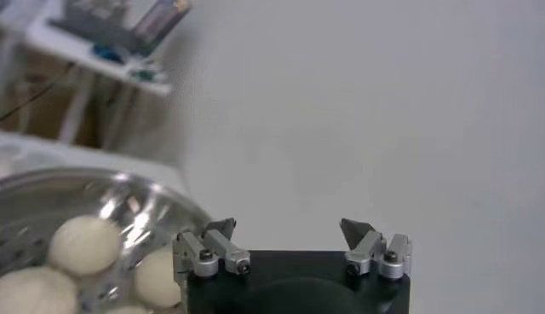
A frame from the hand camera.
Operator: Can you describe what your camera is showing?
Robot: My open gripper is in front of a plain pale wall, with a shiny container of pale round items at the lower left and a blurry white surface holding some objects behind it.
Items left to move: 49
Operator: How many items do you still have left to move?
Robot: I have 49 items left to move.
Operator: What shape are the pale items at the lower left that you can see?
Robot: They are rounded, like balls.
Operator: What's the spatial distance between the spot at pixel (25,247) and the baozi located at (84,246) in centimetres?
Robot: approx 6.7 cm
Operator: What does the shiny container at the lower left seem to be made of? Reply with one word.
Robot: Metal
